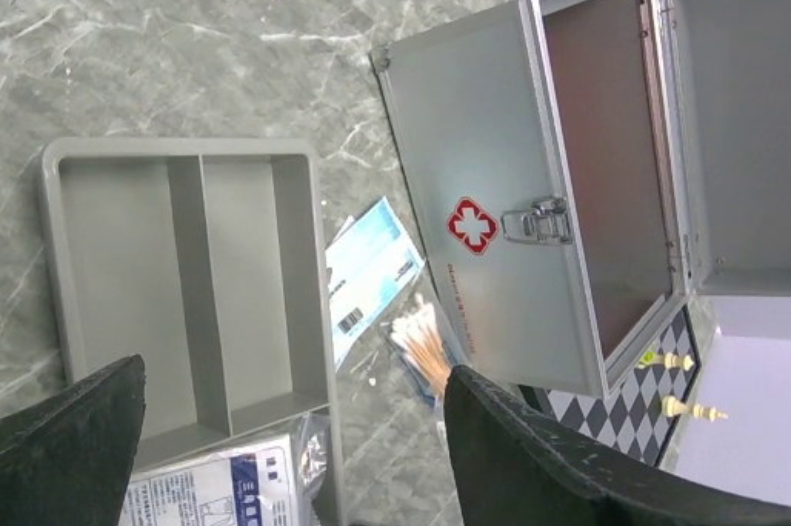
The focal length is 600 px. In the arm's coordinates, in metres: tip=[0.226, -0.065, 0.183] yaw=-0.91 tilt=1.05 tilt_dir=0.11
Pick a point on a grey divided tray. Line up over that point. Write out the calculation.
Grey divided tray: pixel (185, 242)
Where the gripper would land: (80, 331)
Error right in the image ≈ 0.062 m
Error up in the image ≈ 0.041 m
Image right, in the arm's axes = (cos(yaw), sin(yaw)) = (cos(-0.91), sin(-0.91)) = (0.614, -0.790)
Image up, in the arm's axes = (-sin(yaw), cos(yaw)) = (0.790, 0.614)
Move = error right × image right + error up × image up = 0.062 × (0.614, -0.790) + 0.041 × (0.790, 0.614) = (0.070, -0.024) m
Target = tip + move = (0.226, -0.065) + (0.070, -0.024) = (0.296, -0.089) m
Length of the move = √(0.070² + (-0.024)²) = 0.074 m
Already lined up (within 0.02 m)? 0.074 ≥ 0.02, so no
